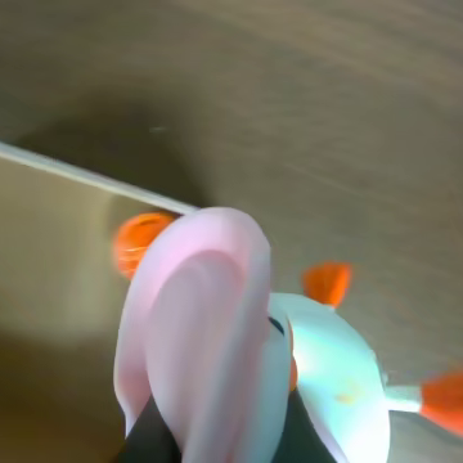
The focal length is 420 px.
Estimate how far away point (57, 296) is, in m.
0.319
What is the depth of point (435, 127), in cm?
34.4
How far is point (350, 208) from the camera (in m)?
0.340
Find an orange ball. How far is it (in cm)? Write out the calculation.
Pixel: (142, 229)
Opposite edges: (117, 264), (155, 212)
Span in the image = sqrt((155 - 117)**2 + (264 - 212)**2) = 64 px
Real span ~ 4.7 cm
Distance = focal length * real span / span in the image = 420 * 4.7 / 64 = 30.8 cm
